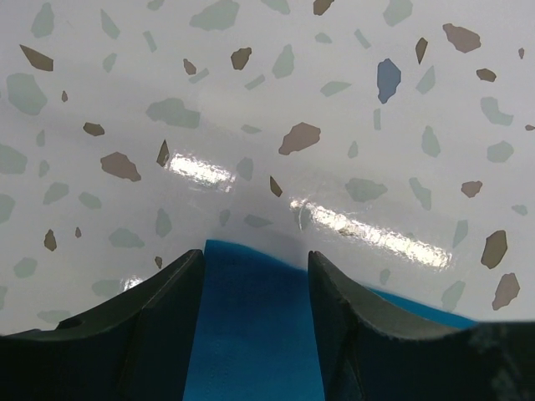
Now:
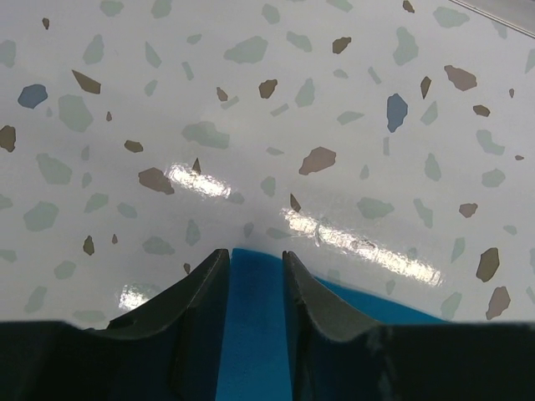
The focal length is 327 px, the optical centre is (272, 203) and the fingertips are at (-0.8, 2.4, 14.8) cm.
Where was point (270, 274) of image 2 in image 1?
[250, 267]
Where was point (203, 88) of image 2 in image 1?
[168, 61]
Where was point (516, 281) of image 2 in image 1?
[526, 266]
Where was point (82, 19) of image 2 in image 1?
out of view
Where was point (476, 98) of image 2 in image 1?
[480, 60]
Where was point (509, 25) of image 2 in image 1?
out of view
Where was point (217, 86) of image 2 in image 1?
[184, 57]
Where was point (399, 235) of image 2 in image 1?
[393, 218]
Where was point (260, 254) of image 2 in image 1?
[239, 246]
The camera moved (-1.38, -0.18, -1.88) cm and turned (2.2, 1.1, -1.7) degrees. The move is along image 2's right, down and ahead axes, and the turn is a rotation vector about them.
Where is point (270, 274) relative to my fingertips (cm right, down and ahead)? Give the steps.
In image 1: (250, 267)
Lens distortion: small
Corrected for the turn = (250, 267) rotated by (-2.2, -1.1, 1.7) degrees = (241, 279)
Disparity in x = 241 - 270 = -29 px
Pixels from centre = 241 - 272 = -31 px
Depth = (focal length · move right - pixels from centre · move ahead) / disparity = (327 · (-1.38) - (-31) · (-1.88)) / (-29) = (-451.26 - 58.28) / (-29) = -509.54 / (-29) = 17.6 cm
Right of the camera = (x - centre x) · depth / focal length = (270 - 272) · 17.6 / 327 = -0.1 cm
Down from the camera = (y - centre y) · depth / focal length = (274 - 203) · 17.6 / 327 = 3.8 cm
Offset = (right, down, depth) - fingertips = (-0.1, 3.8, 17.6) - (-0.8, 2.4, 14.8) = (0.7, 1.4, 2.8) cm
If I closed now, would that point be between the fingertips? no
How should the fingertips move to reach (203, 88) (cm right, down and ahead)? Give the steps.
In image 1: (168, 61)
Lens distortion: small
Corrected for the turn = (168, 61) rotated by (-2.2, -1.1, 1.7) degrees = (167, 72)
Disparity in x = 167 - 203 = -36 px
Pixels from centre = 167 - 272 = -105 px
Depth = (focal length · move right - pixels from centre · move ahead) / disparity = (327 · (-1.38) - (-105) · (-1.88)) / (-36) = (-451.26 - 197.4) / (-36) = -648.66 / (-36) = 18.0 cm
Right of the camera = (x - centre x) · depth / focal length = (203 - 272) · 18.0 / 327 = -3.8 cm
Down from the camera = (y - centre y) · depth / focal length = (88 - 203) · 18.0 / 327 = -6.3 cm
Offset = (right, down, depth) - fingertips = (-3.8, -6.3, 18.0) - (-0.8, 2.4, 14.8) = (-3.0, -8.7, 3.2) cm
If I closed now, would that point be between the fingertips? no
